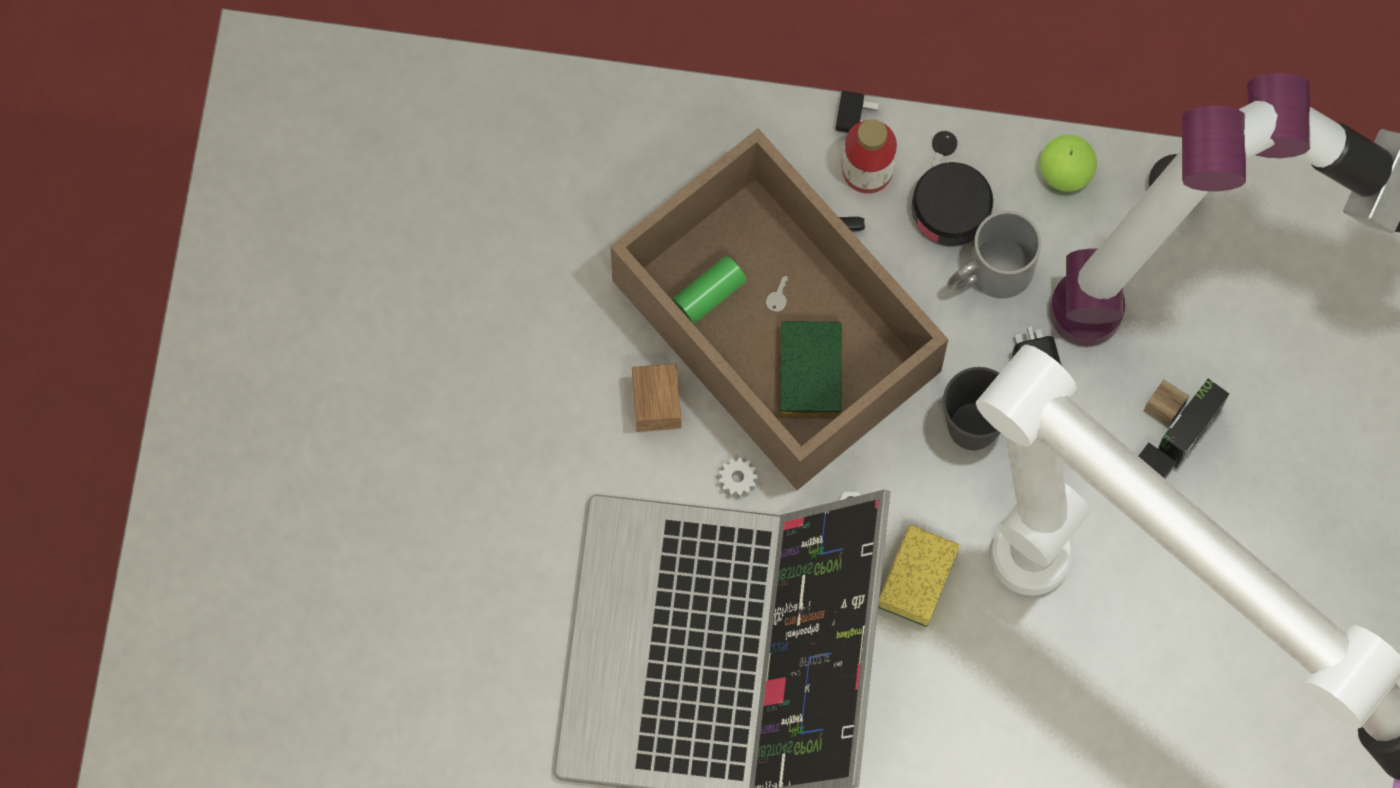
- From the camera, how far is the laptop near <722, 645>?
[1] 401 cm
[2] 249 cm
- [1]
- So how far is the box near <1193, 421> from the sponge near <810, 369>?
[1] 40 cm
[2] 84 cm
- [1]
- what is the distance from camera to the surface at <124, 159> minus the distance to the sponge near <810, 369>
[1] 43 cm
[2] 204 cm
[3] 94 cm
- [3]
- Tell me which of the surface at <83, 179> and the can near <951, 203> sits nearer to the lens.
[1] the surface at <83, 179>
[2] the can near <951, 203>
- [2]
- I'd like the distance from the camera to the box near <1193, 421>.
[1] 402 cm
[2] 102 cm
[3] 203 cm
[4] 797 cm
- [1]
- Am I right that the surface at <38, 141> is closer to the camera than the surface at <687, 606>, or not?
[1] Yes
[2] No
- [2]
- What's the camera depth reading for the surface at <975, 686>?
[1] 228 cm
[2] 401 cm
- [2]
- How far into the scene is the surface at <936, 722>, counting from the camera?
[1] 107 cm
[2] 775 cm
[3] 400 cm
[4] 207 cm
- [3]
